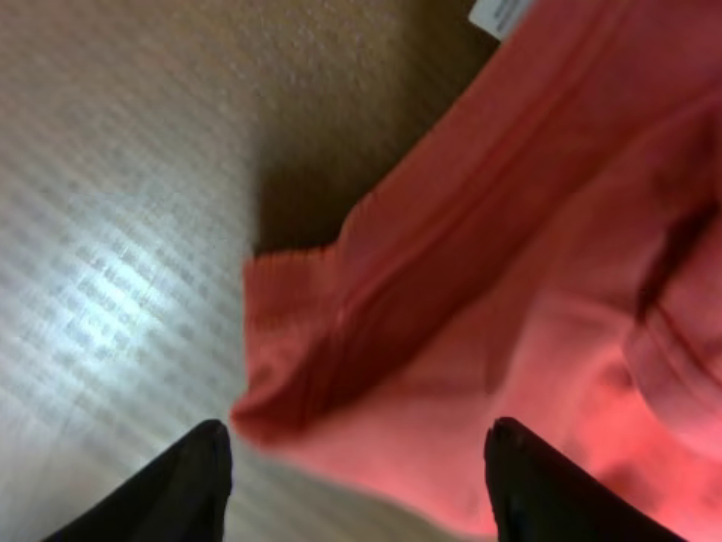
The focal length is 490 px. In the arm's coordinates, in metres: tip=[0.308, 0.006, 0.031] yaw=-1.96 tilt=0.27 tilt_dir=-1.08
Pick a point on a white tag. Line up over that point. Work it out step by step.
White tag: at (498, 23)
Going straight down, the gripper lands at: (333, 366)
Error right in the image ≈ 0.043 m
Error up in the image ≈ 0.087 m
Image right, in the arm's axes = (cos(yaw), sin(yaw)) = (cos(-1.96), sin(-1.96)) = (-0.379, -0.925)
Image up, in the arm's axes = (-sin(yaw), cos(yaw)) = (0.925, -0.379)
Move = error right × image right + error up × image up = 0.043 × (-0.379, -0.925) + 0.087 × (0.925, -0.379) = (0.064, -0.073) m
Target = tip + move = (0.308, 0.006) + (0.064, -0.073) = (0.372, -0.067) m
Length of the move = √(0.064² + (-0.073)²) = 0.097 m
Lined up to begin with (within 0.02 m)? 0.097 ≥ 0.02, so no
